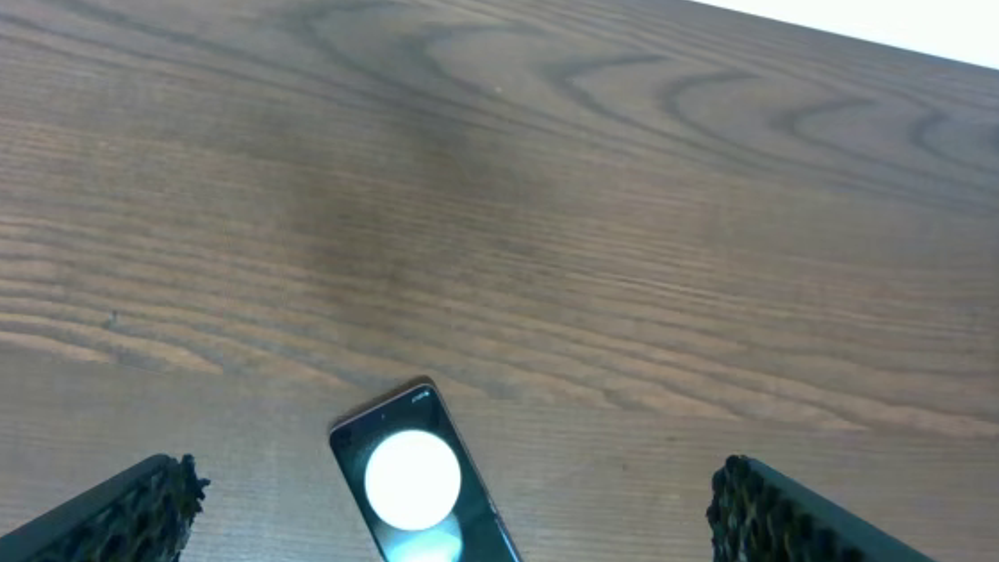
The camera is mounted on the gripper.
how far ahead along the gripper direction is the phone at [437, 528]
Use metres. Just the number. 0.168
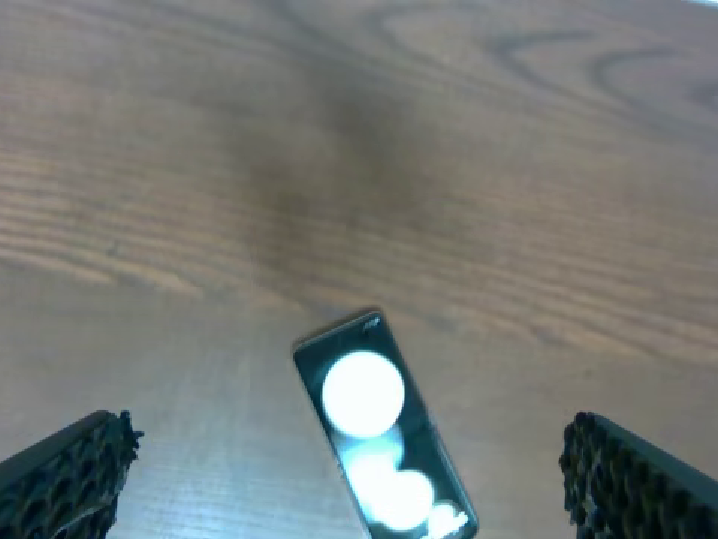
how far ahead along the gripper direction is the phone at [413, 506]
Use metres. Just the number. 0.148
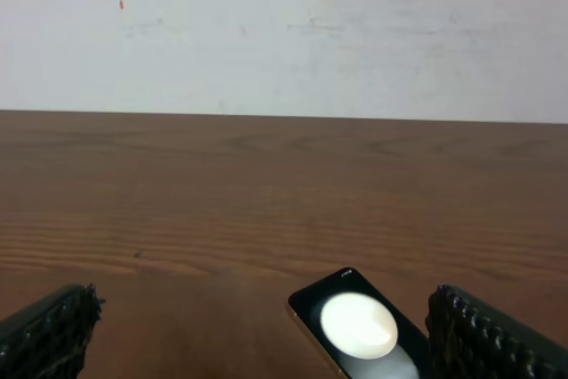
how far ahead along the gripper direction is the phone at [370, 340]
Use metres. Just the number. 0.112
